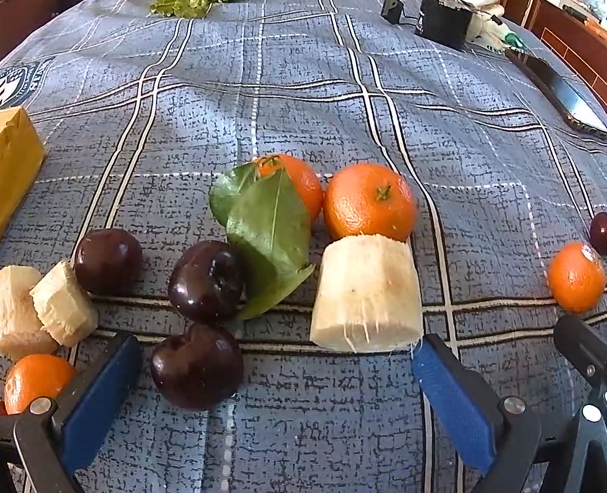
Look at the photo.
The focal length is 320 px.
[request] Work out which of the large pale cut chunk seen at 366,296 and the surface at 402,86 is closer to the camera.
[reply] The large pale cut chunk seen at 366,296
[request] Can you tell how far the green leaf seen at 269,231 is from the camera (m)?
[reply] Around 0.11m
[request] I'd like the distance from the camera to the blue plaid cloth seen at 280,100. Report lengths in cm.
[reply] Around 18cm
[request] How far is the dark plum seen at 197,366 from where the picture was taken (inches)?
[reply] Around 3in
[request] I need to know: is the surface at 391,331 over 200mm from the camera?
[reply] No
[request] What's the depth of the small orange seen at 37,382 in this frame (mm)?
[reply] Around 72mm
